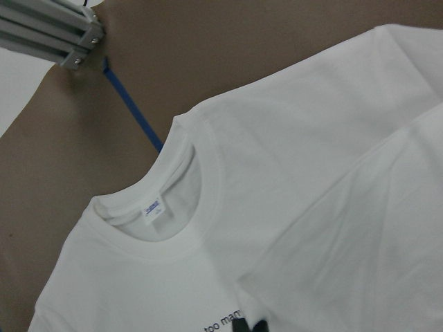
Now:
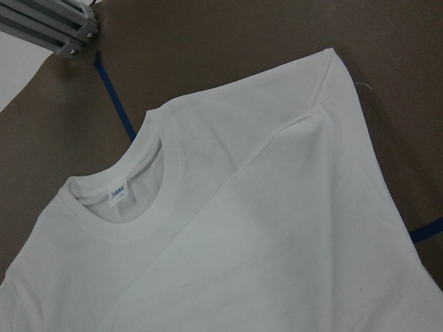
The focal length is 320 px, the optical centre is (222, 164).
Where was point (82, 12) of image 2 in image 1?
[84, 16]
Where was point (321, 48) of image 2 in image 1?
[368, 26]
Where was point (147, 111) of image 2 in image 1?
[174, 117]
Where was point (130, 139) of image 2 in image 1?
[156, 149]
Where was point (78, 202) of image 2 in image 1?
[107, 223]
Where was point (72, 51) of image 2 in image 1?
[77, 60]
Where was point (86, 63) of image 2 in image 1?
[94, 72]
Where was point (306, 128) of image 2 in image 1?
[364, 117]
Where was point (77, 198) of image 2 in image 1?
[105, 219]
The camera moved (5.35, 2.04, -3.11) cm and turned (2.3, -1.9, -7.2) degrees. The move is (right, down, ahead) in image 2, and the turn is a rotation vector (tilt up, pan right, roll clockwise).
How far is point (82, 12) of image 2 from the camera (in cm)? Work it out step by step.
In image 1: (84, 16)
Lens distortion: small
Corrected for the turn = (84, 16) rotated by (-2.3, 1.9, 7.2) degrees = (117, 18)
Disparity in x = 117 − 82 = 35 px
Pixels from centre = 117 − 222 = -105 px
Depth = (focal length × move right − pixels from centre × move ahead) / disparity = (320 × 5.35 − (-105) × (-3.11)) / 35 = (1712 − 326.55) / 35 = 1385.45 / 35 = 39.6 cm
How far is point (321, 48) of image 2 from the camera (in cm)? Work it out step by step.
In image 1: (368, 26)
Lens distortion: small
Corrected for the turn = (368, 26) rotated by (-2.3, 1.9, 7.2) degrees = (394, 59)
Disparity in x = 394 − 321 = 73 px
Pixels from centre = 394 − 222 = 172 px
Depth = (focal length × move right − pixels from centre × move ahead) / disparity = (320 × 5.35 − 172 × (-3.11)) / 73 = (1712 − (-534.92)) / 73 = 2246.92 / 73 = 30.8 cm
